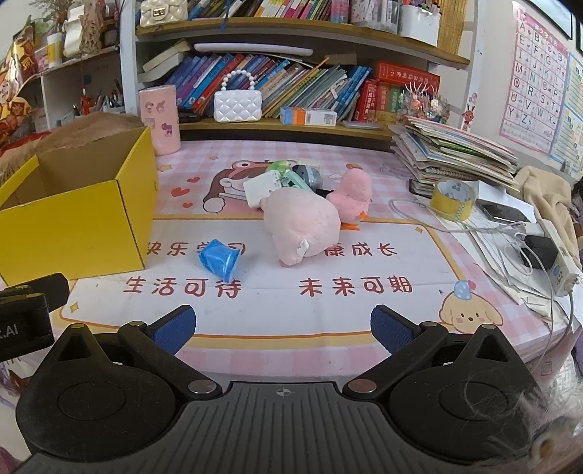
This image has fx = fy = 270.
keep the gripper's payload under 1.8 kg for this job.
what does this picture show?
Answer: it shows a gripper in front of a cluttered table with a few small items on it and bookshelves behind.
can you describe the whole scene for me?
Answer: a black gripper reaches in from the bottom over a table with a pale cover that has pink edges and printed characters on it. a small pile of things and a crumpled blue item sit on it, with a yellow box on the left and papers and cables on the right. behind it are shelves packed with books.
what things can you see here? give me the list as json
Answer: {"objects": ["yellow box", "table with a patterned cover", "crumpled blue item", "pile of small items", "books", "shelves", "stack of papers", "roll of tape", "white quilted bag", "cables", "black gripper"]}
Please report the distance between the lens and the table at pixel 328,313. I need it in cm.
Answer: 26.5
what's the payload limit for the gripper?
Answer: the payload limit is 1.8 kg.
